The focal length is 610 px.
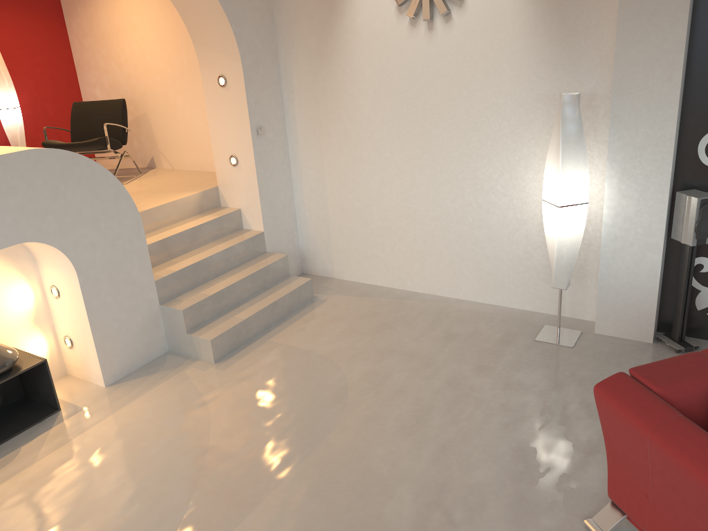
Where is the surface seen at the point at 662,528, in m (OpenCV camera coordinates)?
(1.28, 1.09, 2.54)

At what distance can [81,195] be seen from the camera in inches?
160

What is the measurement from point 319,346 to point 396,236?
1350 millimetres

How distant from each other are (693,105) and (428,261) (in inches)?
92.7

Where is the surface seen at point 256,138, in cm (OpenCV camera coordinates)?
(-86, -113, 545)

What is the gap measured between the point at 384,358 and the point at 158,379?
1.65 metres

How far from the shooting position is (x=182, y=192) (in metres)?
5.66

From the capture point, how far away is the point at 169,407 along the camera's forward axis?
13.5 ft

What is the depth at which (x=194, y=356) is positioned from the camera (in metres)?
4.73

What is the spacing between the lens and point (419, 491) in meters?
3.19

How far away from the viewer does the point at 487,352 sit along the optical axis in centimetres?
449

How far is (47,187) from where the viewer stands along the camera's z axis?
386 centimetres

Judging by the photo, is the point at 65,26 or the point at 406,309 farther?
the point at 65,26

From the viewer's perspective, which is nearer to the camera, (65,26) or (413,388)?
(413,388)

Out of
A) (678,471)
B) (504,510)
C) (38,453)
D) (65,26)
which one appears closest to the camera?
(678,471)

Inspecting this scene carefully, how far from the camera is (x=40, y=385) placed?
4194mm

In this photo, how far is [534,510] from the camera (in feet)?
9.86

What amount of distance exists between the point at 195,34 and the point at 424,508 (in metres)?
4.24

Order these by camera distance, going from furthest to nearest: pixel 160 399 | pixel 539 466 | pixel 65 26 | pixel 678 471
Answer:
pixel 65 26
pixel 160 399
pixel 539 466
pixel 678 471

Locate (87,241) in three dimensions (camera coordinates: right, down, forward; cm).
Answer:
(-180, -16, 415)

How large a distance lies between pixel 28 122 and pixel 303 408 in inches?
194

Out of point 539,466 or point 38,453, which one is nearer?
point 539,466

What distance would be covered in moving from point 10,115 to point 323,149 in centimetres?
332
